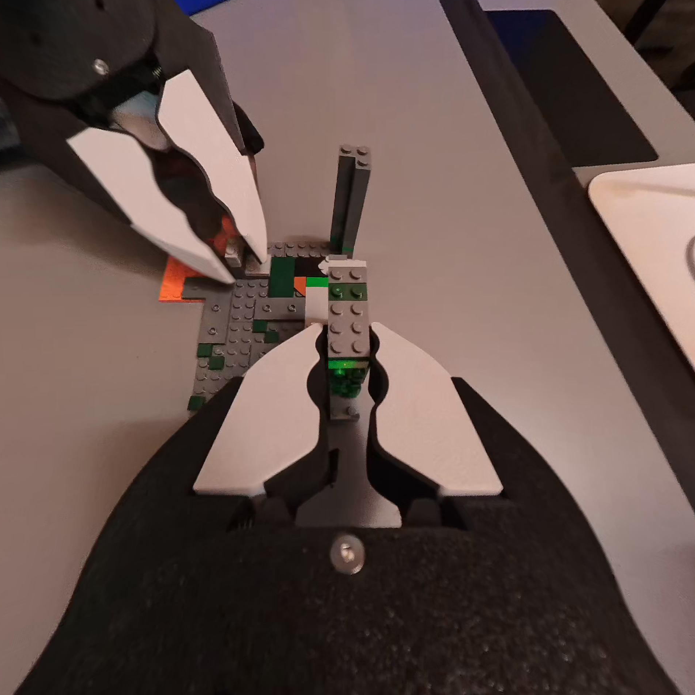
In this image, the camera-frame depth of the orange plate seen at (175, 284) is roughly 20 cm.
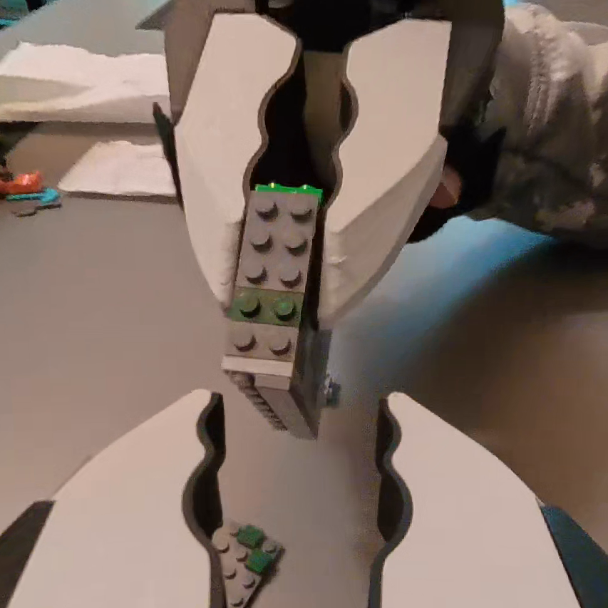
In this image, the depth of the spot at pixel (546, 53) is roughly 30 cm.
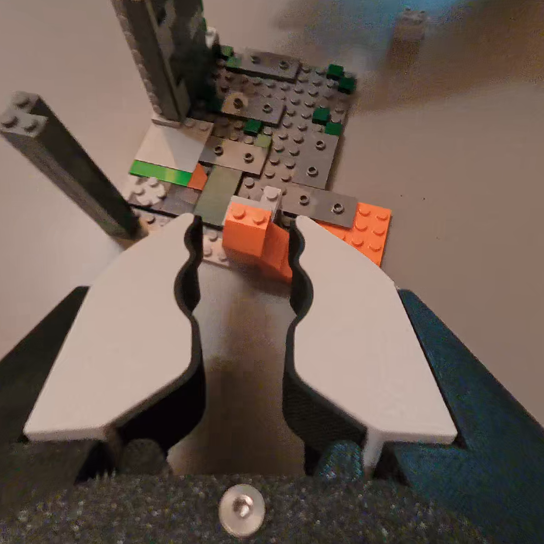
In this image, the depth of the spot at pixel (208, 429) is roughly 15 cm.
